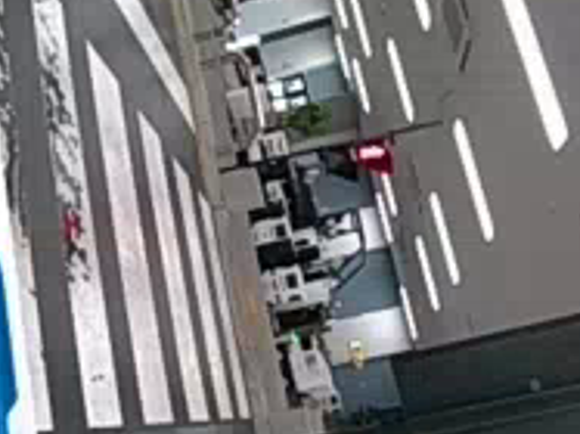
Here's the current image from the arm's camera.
what is distance of the spot at pixel [175, 299] to the camera
Maybe 4.54 meters.
Tell me the distance from the viewpoint to the spot at pixel [314, 361].
Maybe 8.56 meters.
Distance of the spot at pixel [60, 308] from camera < 2 meters? Answer yes or no.
no
